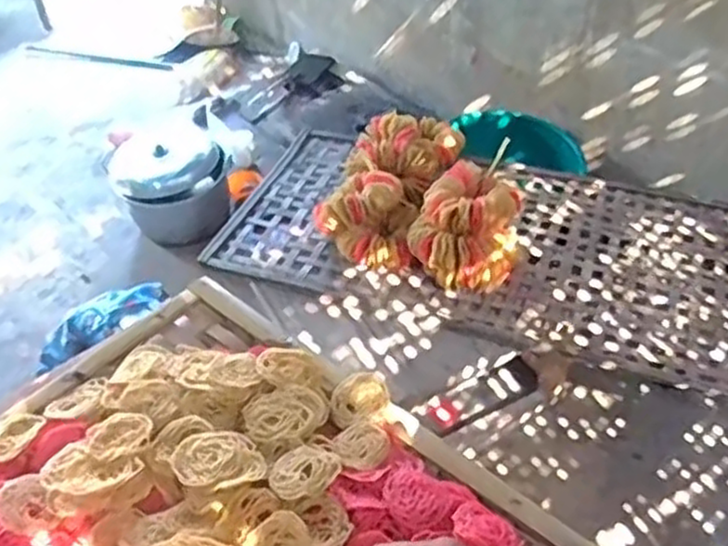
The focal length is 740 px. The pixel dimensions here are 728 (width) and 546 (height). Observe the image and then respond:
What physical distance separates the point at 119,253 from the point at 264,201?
24.71 inches

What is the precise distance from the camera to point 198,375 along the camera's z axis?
80.0 centimetres

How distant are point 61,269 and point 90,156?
23.67 inches

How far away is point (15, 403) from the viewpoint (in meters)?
0.839

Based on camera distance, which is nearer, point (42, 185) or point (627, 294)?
point (627, 294)

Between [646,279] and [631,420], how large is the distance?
1.139 ft

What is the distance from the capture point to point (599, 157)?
6.816ft

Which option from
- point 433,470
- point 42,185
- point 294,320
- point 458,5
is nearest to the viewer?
point 433,470

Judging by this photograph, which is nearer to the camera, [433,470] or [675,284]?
[433,470]

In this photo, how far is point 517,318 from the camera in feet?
4.851

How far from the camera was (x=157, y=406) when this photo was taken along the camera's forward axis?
0.766 metres

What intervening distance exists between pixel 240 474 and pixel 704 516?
118.0 cm

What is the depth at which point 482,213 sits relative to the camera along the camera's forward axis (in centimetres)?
142.2

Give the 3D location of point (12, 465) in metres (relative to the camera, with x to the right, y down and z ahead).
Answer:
(-0.354, 0.194, 0.754)

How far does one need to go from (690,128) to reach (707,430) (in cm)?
76.5

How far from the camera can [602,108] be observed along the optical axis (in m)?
2.018

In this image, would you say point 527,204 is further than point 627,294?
Yes

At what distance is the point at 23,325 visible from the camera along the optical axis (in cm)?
200.5

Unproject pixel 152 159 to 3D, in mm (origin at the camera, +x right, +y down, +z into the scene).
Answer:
(-603, -325, 2127)

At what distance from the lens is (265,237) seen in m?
1.720

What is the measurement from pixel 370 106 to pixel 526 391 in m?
1.231

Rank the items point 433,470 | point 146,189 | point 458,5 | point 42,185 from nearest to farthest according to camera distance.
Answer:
point 433,470
point 146,189
point 458,5
point 42,185

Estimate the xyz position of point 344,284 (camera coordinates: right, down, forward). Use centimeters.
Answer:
(-4.0, 2.5, 156.1)
